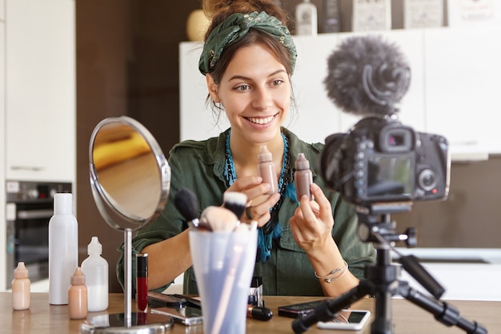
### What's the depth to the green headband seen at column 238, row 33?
about 175.8cm

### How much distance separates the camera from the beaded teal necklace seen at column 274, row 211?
about 184.0cm

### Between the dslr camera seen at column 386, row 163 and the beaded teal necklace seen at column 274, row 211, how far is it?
about 72.2cm

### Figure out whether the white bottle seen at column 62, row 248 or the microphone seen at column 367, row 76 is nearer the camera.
the microphone

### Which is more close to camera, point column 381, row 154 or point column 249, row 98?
point column 381, row 154

